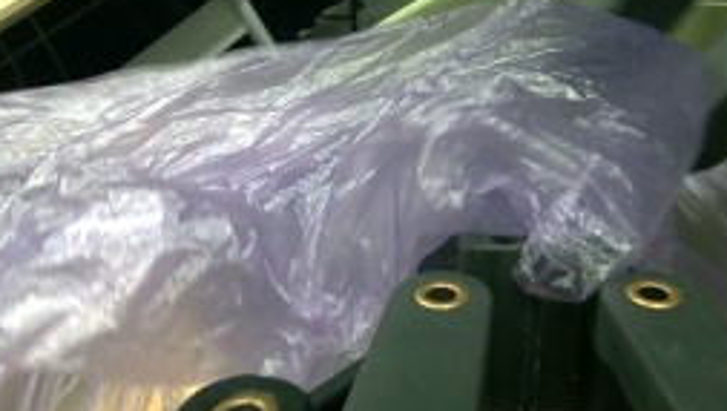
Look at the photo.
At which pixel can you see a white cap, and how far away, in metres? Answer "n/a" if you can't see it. n/a
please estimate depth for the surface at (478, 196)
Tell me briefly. The surface at (478, 196) lies at roughly 0.095 m from the camera.
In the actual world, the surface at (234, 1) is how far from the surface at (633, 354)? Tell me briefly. Going straight from the surface at (234, 1) to the surface at (633, 354) covers 2.133 m.
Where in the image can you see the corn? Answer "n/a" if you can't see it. n/a
